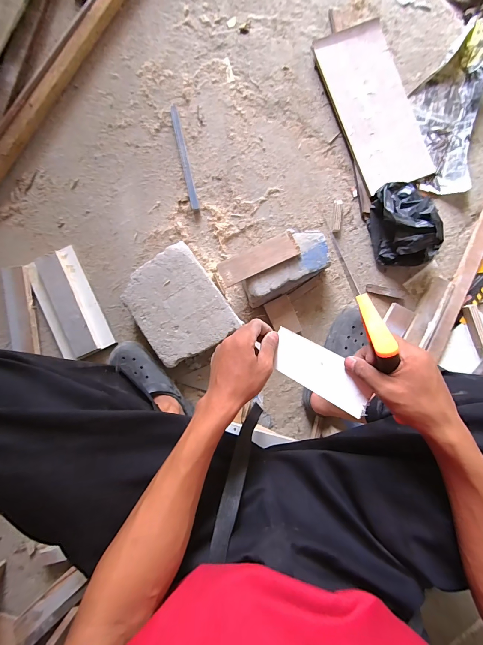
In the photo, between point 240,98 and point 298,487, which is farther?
point 240,98

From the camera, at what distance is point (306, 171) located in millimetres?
730

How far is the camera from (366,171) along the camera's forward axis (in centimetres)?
70.3

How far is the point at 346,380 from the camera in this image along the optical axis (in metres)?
0.366

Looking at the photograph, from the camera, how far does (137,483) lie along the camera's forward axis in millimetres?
349

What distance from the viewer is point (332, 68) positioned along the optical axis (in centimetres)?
69.5

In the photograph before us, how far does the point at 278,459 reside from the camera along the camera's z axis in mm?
432

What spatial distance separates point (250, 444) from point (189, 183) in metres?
0.622

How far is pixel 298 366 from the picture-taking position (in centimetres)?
40.1

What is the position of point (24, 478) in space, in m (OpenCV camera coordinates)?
(-0.214, 0.153, 0.283)

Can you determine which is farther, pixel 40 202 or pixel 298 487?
pixel 40 202

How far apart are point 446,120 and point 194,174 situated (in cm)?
64.4

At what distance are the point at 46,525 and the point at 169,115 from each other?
0.860 metres

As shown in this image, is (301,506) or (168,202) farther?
(168,202)

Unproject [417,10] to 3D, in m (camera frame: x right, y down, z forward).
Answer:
(0.438, -0.777, 0.719)

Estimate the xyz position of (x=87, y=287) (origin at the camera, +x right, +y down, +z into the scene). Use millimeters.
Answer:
(-392, -89, 734)

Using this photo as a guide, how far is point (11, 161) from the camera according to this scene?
0.736 meters

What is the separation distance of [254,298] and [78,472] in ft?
1.527

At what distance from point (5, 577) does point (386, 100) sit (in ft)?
5.025

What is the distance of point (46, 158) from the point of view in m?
0.753

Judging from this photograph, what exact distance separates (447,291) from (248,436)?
0.592 m
